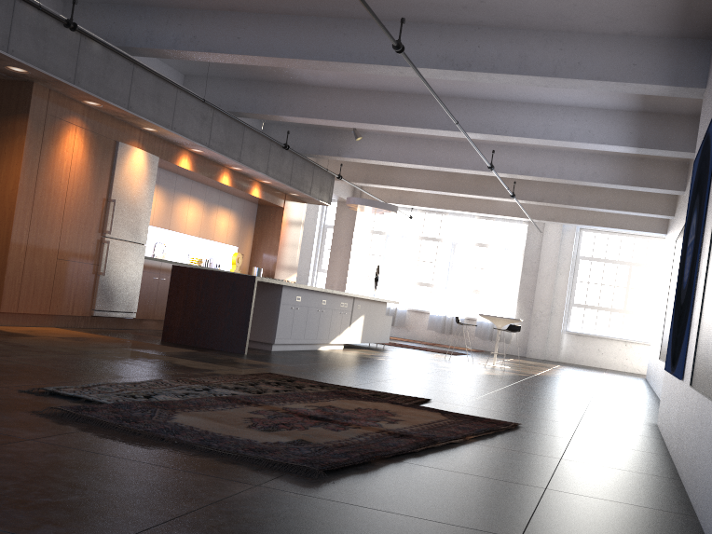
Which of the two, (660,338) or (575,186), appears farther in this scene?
(575,186)

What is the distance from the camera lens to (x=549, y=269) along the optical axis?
22407mm

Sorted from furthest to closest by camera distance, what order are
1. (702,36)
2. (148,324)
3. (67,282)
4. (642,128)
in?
(148,324) > (642,128) > (67,282) > (702,36)

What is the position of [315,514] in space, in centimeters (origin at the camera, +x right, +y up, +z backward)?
(-15, -93, -307)

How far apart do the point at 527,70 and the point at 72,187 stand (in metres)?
5.56

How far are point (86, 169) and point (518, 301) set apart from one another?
1464 centimetres

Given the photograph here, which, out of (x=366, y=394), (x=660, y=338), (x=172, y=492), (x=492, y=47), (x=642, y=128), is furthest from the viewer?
(x=660, y=338)

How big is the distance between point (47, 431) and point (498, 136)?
8.97 metres

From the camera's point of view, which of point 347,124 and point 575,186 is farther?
point 575,186

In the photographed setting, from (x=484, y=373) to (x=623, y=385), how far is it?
3587 mm

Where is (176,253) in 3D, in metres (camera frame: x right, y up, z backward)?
(-2.99, 0.22, -14.21)

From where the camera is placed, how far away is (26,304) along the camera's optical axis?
9799mm

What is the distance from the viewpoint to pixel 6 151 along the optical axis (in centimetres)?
956

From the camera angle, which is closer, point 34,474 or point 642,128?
point 34,474

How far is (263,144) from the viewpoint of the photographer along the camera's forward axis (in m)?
13.9

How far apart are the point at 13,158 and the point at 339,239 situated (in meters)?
12.4

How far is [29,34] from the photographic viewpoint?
28.6ft

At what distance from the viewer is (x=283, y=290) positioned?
37.1 feet

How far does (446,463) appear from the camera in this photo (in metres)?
4.48

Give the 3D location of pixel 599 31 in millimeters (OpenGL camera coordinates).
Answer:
(2532, 2454, -8527)

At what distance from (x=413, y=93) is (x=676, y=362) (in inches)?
264

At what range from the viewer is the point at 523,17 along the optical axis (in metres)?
8.52

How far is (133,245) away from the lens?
37.8 ft
